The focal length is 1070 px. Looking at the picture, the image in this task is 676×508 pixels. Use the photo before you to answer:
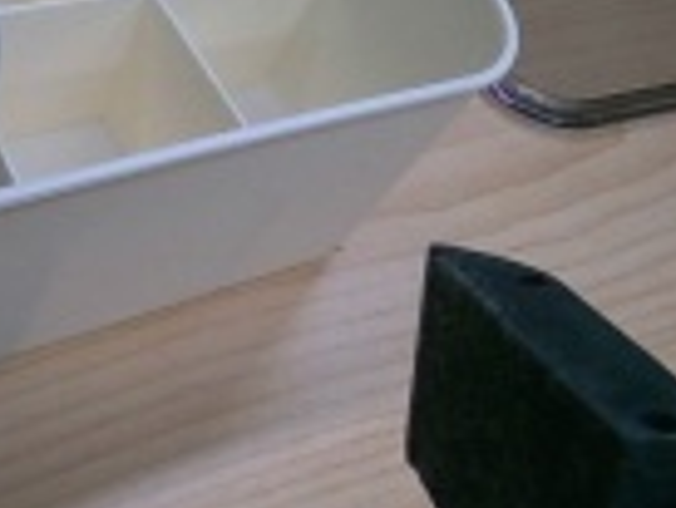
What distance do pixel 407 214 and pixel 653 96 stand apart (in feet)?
0.392

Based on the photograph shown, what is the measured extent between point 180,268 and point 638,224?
0.171m

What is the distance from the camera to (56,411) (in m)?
0.236

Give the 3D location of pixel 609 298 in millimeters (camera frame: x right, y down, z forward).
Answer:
(74, 13, 333)

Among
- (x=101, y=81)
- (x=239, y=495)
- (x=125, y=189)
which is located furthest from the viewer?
(x=101, y=81)

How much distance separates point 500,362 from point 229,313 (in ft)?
0.605

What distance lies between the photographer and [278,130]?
20.3 cm

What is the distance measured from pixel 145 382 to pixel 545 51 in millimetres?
204

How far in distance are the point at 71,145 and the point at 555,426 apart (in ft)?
0.703

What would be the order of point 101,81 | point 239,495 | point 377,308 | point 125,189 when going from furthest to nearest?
1. point 377,308
2. point 101,81
3. point 239,495
4. point 125,189

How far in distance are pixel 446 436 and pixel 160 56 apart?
0.175 meters

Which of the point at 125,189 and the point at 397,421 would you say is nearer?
the point at 125,189

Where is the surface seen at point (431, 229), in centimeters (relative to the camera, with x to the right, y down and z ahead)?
(2.4, -0.7, 32.0)

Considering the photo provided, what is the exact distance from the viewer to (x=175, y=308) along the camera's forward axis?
266mm

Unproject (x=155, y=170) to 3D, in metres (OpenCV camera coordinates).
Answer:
(-0.033, -0.015, 0.189)

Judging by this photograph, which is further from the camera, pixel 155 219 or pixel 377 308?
pixel 377 308

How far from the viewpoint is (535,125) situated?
365mm

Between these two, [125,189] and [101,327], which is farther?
[101,327]

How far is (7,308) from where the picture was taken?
207 millimetres

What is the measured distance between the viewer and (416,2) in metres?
0.271

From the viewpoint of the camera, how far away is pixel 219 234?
236 millimetres

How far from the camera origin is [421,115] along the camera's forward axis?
236 mm

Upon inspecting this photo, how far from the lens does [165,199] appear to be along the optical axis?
7.92 inches
